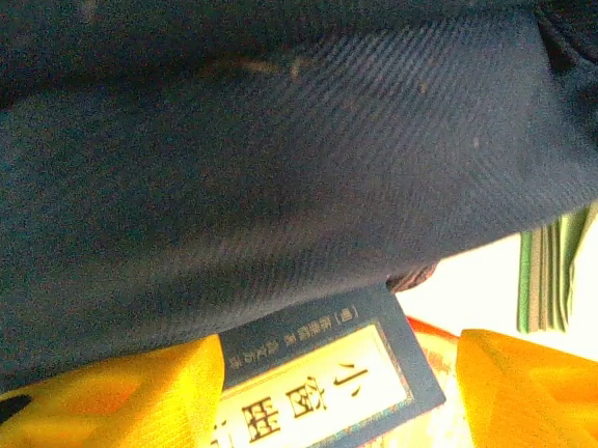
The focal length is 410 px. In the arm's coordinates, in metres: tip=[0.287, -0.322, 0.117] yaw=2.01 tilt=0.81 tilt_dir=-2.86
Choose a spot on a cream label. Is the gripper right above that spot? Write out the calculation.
Cream label: at (313, 391)
Where the gripper would land: (310, 348)
Gap right in the image ~ 0.001 m
Gap up in the image ~ -0.016 m
Image right, in the arm's axes = (cos(yaw), sin(yaw)) = (cos(2.01), sin(2.01)) = (-0.425, 0.905)
Image up, in the arm's axes = (-sin(yaw), cos(yaw)) = (-0.905, -0.425)
Move = gap right * image right + gap up * image up = 0.001 * (-0.425, 0.905) + (-0.016) * (-0.905, -0.425) = (0.014, 0.008) m
Goal = tip + move = (0.287, -0.322) + (0.014, 0.008) = (0.301, -0.314) m
Distance to move = sqrt(0.014**2 + 0.008**2) = 0.016 m
Lined up (within 0.02 m)? 0.016 < 0.02, so yes
